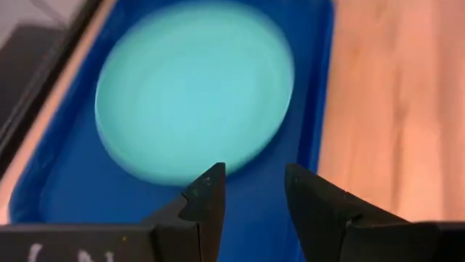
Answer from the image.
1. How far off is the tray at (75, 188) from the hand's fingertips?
288 millimeters, roughly.
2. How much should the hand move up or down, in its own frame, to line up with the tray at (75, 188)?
The gripper should go 112 millimeters down.
